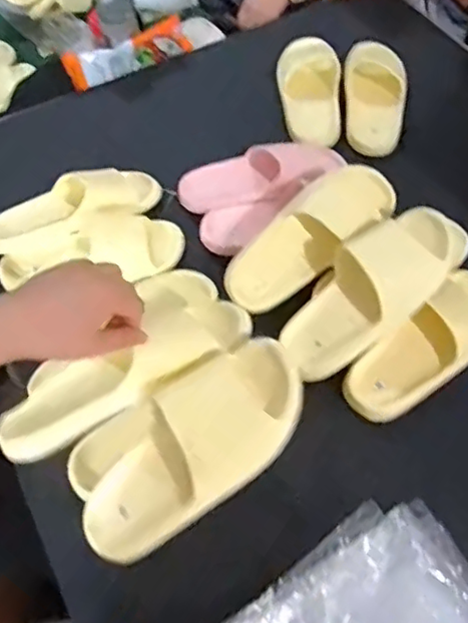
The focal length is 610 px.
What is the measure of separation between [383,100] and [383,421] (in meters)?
0.556

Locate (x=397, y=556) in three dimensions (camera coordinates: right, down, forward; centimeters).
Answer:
(16.3, 24.2, 62.3)

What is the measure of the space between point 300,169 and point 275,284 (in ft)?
0.633

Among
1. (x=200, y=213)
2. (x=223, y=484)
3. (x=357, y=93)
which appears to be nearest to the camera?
(x=223, y=484)

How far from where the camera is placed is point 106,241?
86.8 cm

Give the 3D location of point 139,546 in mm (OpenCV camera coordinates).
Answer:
(-88, 220, 596)

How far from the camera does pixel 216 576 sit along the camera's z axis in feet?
2.259

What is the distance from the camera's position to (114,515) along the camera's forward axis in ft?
1.992

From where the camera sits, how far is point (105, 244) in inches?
34.12

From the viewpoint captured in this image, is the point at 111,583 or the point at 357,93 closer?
the point at 111,583

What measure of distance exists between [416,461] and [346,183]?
36.4 cm

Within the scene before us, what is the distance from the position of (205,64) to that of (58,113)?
0.288 m

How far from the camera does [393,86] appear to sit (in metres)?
1.005

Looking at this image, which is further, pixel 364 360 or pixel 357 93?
pixel 357 93

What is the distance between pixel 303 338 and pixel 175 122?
521 mm

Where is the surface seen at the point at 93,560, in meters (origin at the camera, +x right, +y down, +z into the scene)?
(-0.152, 0.268, 0.688)

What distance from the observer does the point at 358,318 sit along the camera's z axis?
744 millimetres

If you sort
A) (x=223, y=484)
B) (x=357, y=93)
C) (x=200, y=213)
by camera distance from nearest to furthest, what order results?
(x=223, y=484) → (x=200, y=213) → (x=357, y=93)

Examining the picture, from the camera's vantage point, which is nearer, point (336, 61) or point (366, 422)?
point (366, 422)

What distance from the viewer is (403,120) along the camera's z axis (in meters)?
0.977

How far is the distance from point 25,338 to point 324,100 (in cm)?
73.6

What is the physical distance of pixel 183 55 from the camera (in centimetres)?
113.2

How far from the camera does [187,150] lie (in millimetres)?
1067
